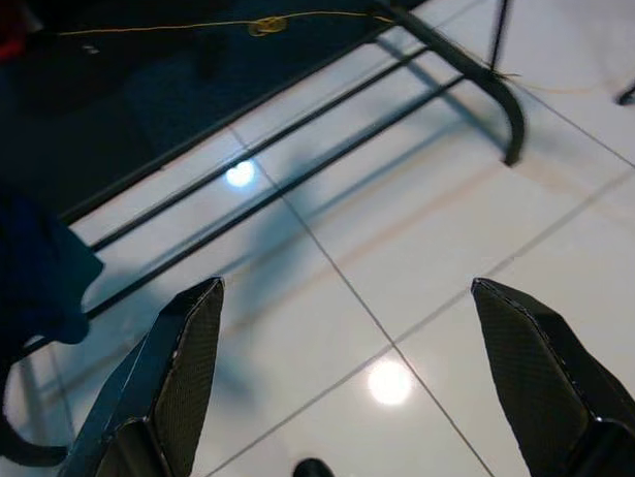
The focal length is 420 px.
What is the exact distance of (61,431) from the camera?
72.2cm

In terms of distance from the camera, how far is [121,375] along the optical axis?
0.08m

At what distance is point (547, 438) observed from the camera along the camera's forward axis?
0.08 metres

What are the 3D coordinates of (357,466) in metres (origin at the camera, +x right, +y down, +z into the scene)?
(0.060, 0.339, 0.620)

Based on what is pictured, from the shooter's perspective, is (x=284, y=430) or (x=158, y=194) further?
(x=158, y=194)

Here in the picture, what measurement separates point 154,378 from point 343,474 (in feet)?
2.10

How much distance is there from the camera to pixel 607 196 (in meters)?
0.74

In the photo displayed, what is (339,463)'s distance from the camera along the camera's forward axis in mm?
625

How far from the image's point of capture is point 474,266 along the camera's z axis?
2.365 feet

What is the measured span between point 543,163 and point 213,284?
835 mm

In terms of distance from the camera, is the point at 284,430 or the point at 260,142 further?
the point at 260,142

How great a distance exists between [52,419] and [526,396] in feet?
2.87

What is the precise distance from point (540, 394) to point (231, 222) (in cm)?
76.1

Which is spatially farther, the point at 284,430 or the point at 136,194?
the point at 136,194

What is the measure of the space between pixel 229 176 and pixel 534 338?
2.838 ft

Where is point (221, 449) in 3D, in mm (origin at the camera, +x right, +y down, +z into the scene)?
(-153, 335, 660)

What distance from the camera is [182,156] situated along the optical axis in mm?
949

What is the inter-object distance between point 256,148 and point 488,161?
0.48 metres

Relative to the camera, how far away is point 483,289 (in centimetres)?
10.8

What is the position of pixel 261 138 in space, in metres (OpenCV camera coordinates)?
(-0.126, -0.225, 0.934)

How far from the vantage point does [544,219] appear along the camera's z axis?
0.74 m
